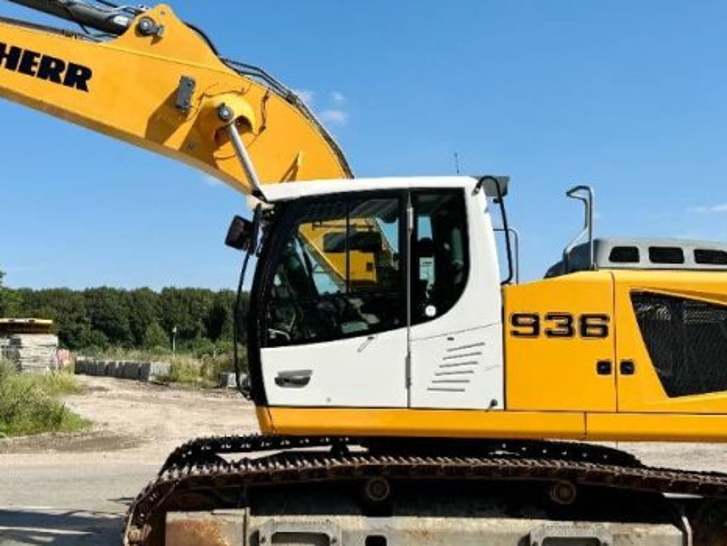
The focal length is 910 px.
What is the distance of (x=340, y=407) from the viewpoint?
631cm

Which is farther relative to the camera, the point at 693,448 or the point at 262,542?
the point at 693,448

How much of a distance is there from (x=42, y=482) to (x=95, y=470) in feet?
5.41

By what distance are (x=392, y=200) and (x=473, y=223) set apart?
0.60m

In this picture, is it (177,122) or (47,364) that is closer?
(177,122)

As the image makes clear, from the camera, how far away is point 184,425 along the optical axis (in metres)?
21.5

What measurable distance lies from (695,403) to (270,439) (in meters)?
3.07

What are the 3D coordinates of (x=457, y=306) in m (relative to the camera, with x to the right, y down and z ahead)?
(0.65, 0.23, 6.42)

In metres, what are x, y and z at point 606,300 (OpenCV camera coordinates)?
(1.67, 0.19, 6.52)

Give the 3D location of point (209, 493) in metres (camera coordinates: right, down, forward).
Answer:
(-1.08, 1.55, 6.29)

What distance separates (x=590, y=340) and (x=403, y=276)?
1.36 meters

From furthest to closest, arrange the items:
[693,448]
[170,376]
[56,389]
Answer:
1. [170,376]
2. [56,389]
3. [693,448]

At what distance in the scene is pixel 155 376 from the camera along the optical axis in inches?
1477

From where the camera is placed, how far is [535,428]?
6.40 m

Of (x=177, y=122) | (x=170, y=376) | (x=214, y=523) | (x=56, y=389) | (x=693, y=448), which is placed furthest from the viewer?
(x=170, y=376)

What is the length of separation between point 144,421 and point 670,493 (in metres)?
16.8

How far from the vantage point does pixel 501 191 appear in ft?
22.2

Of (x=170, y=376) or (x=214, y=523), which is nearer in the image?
(x=214, y=523)

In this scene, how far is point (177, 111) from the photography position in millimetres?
7438

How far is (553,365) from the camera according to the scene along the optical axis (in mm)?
6433

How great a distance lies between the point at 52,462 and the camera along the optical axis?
14.7 metres

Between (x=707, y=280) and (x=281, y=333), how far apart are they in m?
3.03

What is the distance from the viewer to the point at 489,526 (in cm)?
634
